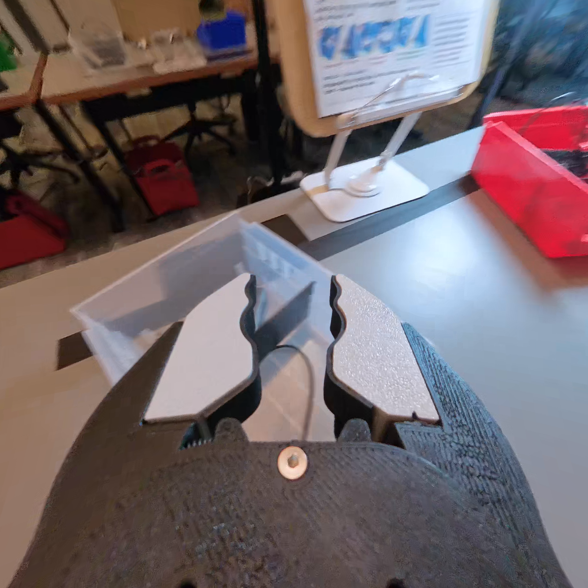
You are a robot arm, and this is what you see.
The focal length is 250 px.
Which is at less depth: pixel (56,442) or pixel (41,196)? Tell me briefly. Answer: Closer: pixel (56,442)
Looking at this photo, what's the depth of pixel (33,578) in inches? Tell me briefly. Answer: About 1.5 inches.
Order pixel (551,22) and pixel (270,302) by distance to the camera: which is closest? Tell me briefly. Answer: The nearer one is pixel (270,302).
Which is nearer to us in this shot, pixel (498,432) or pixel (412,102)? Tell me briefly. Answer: Pixel (498,432) is the nearer one.
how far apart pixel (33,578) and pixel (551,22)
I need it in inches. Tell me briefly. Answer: roughly 172.7 inches
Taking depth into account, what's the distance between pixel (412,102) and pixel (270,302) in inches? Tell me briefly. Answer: That's roughly 13.9 inches.
